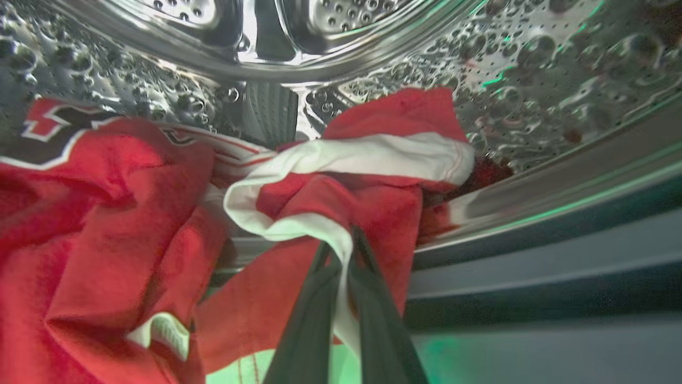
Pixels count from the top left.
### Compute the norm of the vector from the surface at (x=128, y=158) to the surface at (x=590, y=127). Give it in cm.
30.9

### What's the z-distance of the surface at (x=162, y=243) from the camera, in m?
0.117

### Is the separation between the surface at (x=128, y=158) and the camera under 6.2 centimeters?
no

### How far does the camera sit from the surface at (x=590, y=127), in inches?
7.4

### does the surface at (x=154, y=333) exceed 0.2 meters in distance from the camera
no

